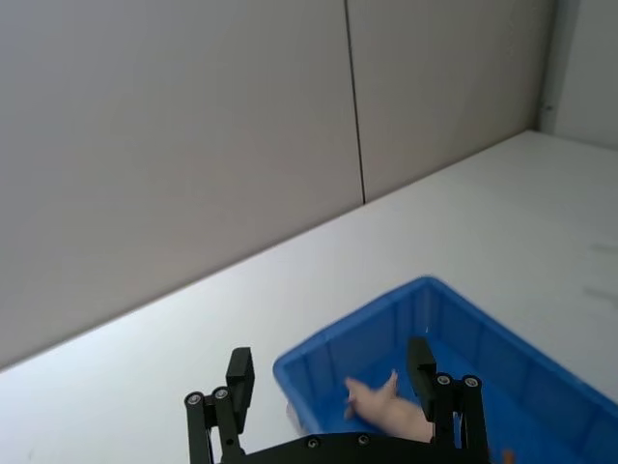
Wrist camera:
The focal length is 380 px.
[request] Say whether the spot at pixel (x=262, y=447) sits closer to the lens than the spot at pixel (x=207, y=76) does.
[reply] yes
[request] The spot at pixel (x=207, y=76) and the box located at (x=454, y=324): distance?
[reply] approx. 372 mm
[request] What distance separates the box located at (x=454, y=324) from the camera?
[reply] approx. 353 mm
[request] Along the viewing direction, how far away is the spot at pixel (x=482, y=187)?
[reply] approx. 625 mm
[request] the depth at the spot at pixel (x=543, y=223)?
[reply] approx. 525 mm
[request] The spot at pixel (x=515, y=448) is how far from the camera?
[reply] approx. 292 mm
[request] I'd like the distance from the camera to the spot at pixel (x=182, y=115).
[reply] approx. 436 mm
